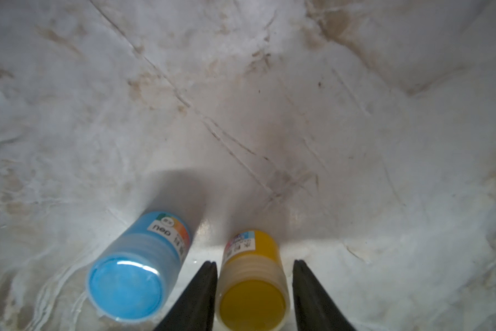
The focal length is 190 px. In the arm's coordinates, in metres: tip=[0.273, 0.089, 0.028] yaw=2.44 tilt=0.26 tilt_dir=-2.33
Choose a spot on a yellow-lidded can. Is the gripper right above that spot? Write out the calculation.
Yellow-lidded can: pixel (252, 301)
Going straight down, the gripper lands at: (256, 270)
Error right in the picture ~ -0.003 m
Error up in the picture ~ -0.003 m
Picture right, in the arm's axes = (cos(yaw), sin(yaw)) = (cos(2.44), sin(2.44)) = (-0.764, 0.645)
Picture up, in the arm's axes = (-sin(yaw), cos(yaw)) = (-0.645, -0.764)
Move = error right * picture right + error up * picture up = -0.003 * (-0.764, 0.645) + (-0.003) * (-0.645, -0.764) = (0.004, 0.000) m
New position = tip + move = (0.273, 0.089) + (0.004, 0.000) = (0.277, 0.089) m
Distance to move = sqrt(0.004**2 + 0.000**2) = 0.004 m
Lined up (within 0.02 m)? 0.004 < 0.02, so yes
